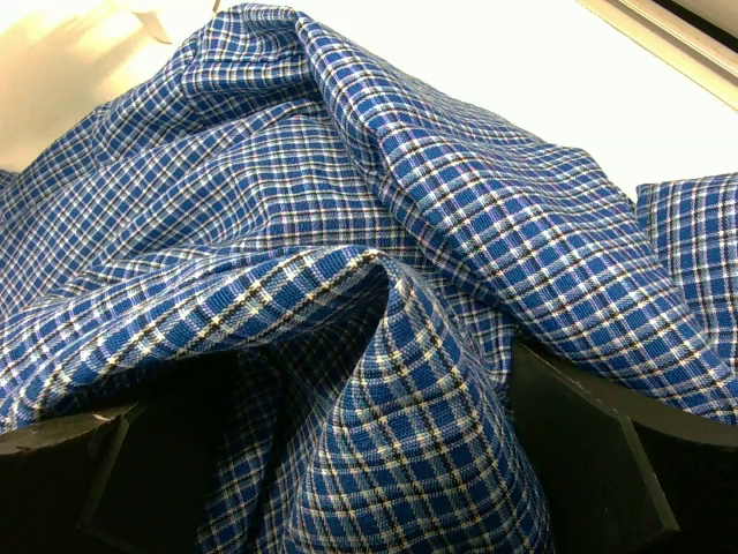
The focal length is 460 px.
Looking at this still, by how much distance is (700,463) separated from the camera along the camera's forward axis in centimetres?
6.1

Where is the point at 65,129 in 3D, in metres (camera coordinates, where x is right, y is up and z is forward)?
(-0.221, 0.107, 0.320)

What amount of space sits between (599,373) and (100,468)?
0.332 ft

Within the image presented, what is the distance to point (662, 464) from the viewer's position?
0.225ft

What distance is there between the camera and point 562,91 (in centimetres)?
22.6

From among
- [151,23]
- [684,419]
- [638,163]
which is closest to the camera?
[684,419]

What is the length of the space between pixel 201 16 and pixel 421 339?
32.4 centimetres

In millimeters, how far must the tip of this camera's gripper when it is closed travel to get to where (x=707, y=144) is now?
177

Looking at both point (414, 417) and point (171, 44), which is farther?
point (171, 44)

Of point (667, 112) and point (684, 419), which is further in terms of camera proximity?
point (667, 112)

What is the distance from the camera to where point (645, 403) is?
0.290 feet

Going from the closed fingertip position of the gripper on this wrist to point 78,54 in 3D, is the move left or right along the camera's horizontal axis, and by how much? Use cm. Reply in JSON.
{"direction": "left", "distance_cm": 22.4}

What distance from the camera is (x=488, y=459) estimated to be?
83 millimetres

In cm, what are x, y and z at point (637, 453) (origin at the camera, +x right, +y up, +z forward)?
(4.3, -2.9, 7.4)

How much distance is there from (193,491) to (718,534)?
10.6cm

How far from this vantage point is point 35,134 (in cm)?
33.3

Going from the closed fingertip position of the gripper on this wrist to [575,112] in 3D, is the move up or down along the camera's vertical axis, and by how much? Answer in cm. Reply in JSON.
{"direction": "up", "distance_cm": 10.5}

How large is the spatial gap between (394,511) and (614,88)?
0.733 ft

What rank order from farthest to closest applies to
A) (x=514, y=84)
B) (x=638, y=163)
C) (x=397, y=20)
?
(x=397, y=20) → (x=514, y=84) → (x=638, y=163)

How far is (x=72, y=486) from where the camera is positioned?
0.068 meters

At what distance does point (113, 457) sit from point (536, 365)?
91 millimetres

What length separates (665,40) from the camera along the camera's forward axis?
0.722ft

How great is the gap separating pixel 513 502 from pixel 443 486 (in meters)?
0.015

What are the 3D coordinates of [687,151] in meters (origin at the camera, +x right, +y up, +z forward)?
(0.139, 0.057, 0.199)

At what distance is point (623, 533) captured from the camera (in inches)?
3.14

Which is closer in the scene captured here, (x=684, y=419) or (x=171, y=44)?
(x=684, y=419)

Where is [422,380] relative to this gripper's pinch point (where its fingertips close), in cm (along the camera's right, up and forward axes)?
(1.1, 0.5, -6.7)
